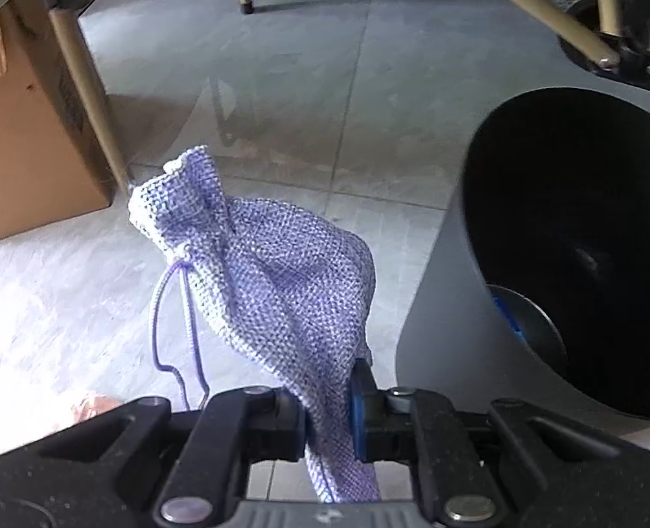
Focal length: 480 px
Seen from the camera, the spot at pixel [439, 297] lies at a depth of 278 mm.
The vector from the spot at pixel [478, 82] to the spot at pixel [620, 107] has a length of 426 mm.
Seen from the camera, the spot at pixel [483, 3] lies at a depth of 778 mm.
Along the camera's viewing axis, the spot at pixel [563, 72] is 694 mm out.
